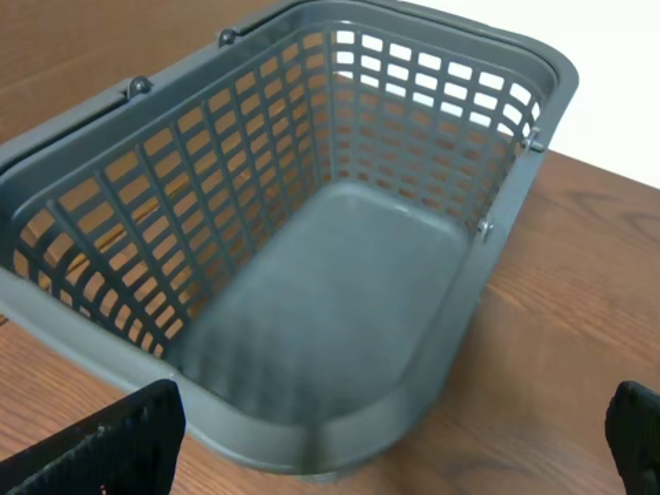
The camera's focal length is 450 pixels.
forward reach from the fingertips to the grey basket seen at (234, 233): 15.1 inches
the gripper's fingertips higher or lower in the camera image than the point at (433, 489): higher
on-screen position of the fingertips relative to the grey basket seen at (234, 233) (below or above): below
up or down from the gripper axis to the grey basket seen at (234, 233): down
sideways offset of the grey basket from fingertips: 7.0 inches left
